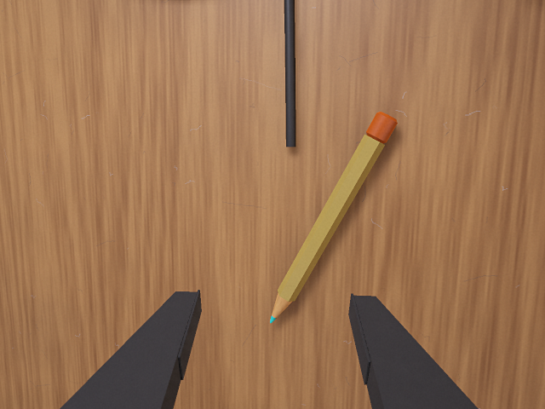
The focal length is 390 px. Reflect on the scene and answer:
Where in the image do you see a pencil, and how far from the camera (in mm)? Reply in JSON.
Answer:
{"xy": [335, 210], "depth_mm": 157}

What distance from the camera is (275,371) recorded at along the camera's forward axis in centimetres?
18.3

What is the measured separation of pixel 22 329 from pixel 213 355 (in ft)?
0.388

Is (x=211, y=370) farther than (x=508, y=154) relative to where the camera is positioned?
Yes

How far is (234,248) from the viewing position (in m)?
0.180

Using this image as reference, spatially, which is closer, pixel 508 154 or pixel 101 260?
pixel 508 154

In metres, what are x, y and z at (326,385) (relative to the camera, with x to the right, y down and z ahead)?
(0.024, 0.081, 0.177)

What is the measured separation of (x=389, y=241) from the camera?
0.527 ft

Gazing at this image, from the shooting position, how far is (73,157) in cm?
19.8

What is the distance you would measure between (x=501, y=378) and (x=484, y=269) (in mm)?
45

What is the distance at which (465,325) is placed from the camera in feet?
0.515

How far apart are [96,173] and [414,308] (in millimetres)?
160

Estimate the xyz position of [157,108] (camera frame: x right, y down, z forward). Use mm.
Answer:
(-53, -44, 181)

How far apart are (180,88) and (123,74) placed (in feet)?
0.099

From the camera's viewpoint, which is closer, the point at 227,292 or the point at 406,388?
the point at 406,388

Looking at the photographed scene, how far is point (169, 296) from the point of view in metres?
0.194

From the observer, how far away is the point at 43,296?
0.217 m

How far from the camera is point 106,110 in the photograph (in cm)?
18.9
